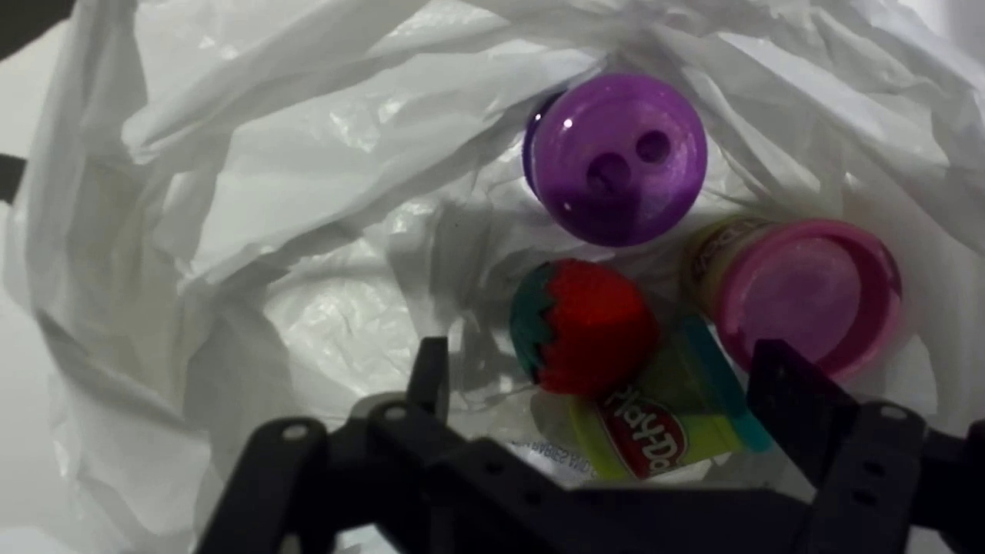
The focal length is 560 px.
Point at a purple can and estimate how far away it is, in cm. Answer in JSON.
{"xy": [613, 141], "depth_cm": 14.3}
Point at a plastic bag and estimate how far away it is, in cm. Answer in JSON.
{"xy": [278, 220], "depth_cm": 17.0}
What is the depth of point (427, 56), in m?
0.16
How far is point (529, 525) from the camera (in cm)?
7.9
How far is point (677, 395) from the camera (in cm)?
18.2
